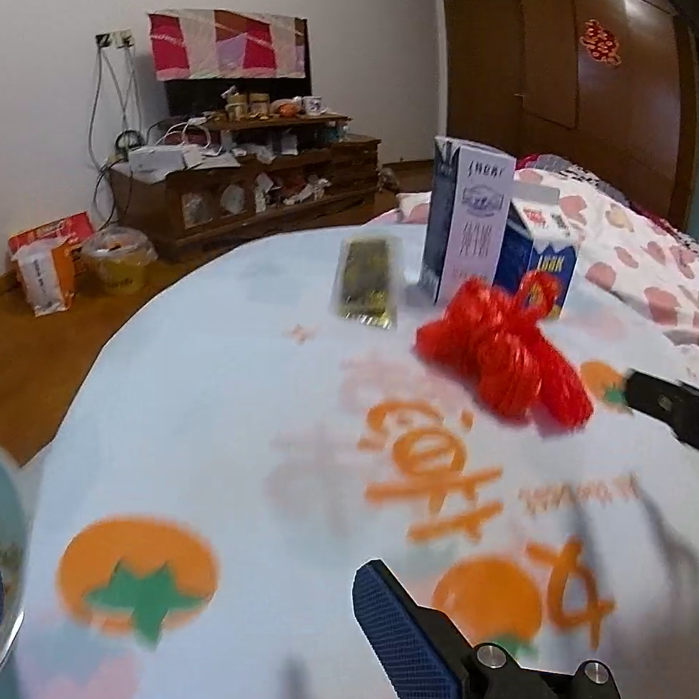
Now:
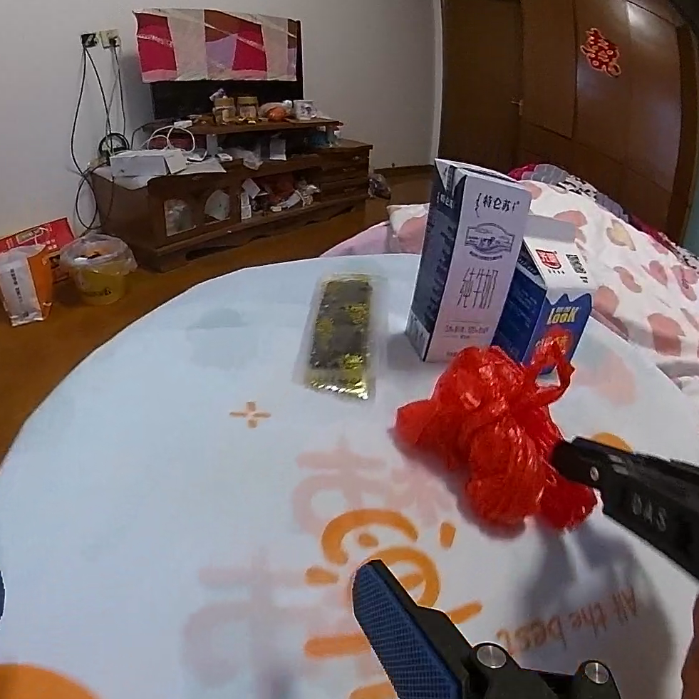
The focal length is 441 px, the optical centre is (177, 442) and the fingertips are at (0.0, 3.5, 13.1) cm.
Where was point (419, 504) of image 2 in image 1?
[441, 398]
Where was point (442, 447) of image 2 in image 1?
[456, 358]
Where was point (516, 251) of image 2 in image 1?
[505, 209]
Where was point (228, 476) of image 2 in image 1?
[286, 375]
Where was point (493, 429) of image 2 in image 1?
[494, 337]
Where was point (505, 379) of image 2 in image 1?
[500, 300]
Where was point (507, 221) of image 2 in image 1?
[496, 184]
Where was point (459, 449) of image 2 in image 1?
[469, 357]
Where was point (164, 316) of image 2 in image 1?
[211, 270]
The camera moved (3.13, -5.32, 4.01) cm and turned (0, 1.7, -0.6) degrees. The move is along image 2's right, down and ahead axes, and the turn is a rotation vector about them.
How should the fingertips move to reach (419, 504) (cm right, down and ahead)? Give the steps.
Match in image 1: (441, 398)
Lens distortion: too large to triangulate
Estimated depth ≈ 18.6 cm
Right of the camera ≈ 11.5 cm
Down from the camera ≈ 2.9 cm
Offset = (right, down, depth) − fingertips = (11.5, 2.9, 18.6) − (0.0, 3.5, 13.1) = (11.5, -0.6, 5.5) cm
Would the fingertips close on that exact spot? no
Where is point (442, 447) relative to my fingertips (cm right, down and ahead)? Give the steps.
Match in image 1: (456, 358)
Lens distortion: too large to triangulate
Estimated depth ≈ 19.2 cm
Right of the camera ≈ 13.3 cm
Down from the camera ≈ 0.2 cm
Offset = (right, down, depth) − fingertips = (13.3, 0.2, 19.2) − (0.0, 3.5, 13.1) = (13.3, -3.3, 6.1) cm
Would the fingertips close on that exact spot? no
